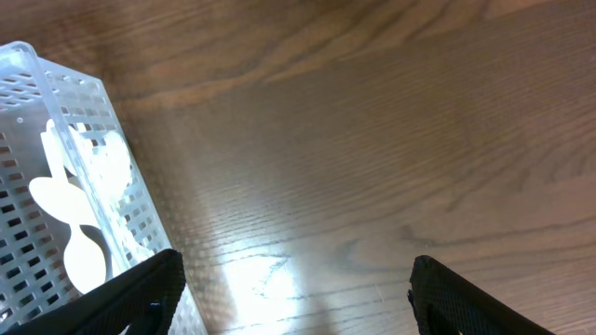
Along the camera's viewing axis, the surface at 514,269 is 0.33 m out.
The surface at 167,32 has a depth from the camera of 0.29 m.
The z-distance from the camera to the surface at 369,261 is 0.32 m.
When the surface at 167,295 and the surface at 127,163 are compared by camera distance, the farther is the surface at 127,163.
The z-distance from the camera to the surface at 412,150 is 0.31 m.
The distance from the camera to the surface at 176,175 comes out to 0.31 m.
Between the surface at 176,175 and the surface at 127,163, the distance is 0.05 m.
